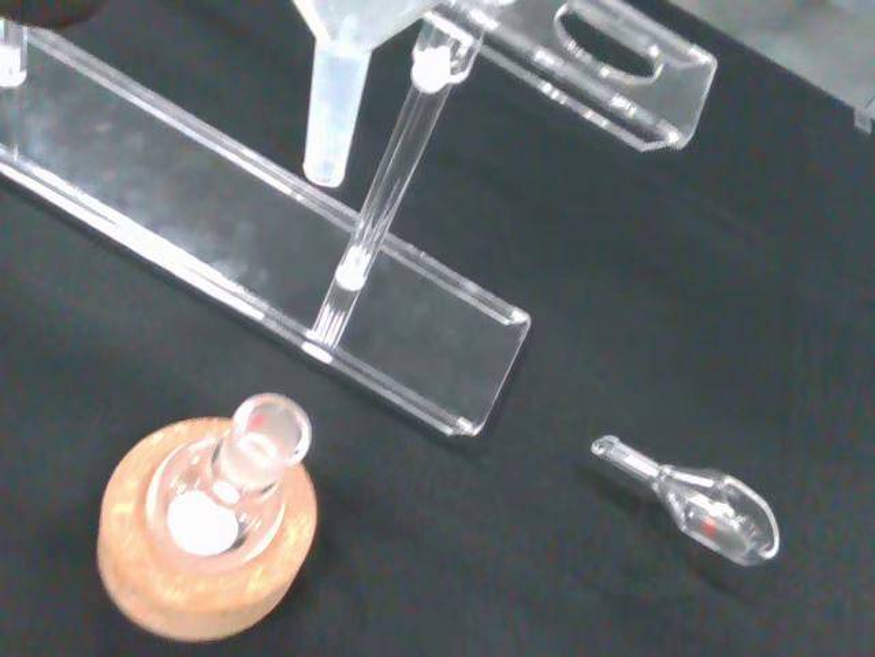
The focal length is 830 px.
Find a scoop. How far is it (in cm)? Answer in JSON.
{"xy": [697, 500], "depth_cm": 44.0}
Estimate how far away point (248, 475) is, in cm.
29.2
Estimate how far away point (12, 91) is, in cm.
44.9
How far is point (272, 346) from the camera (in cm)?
41.1
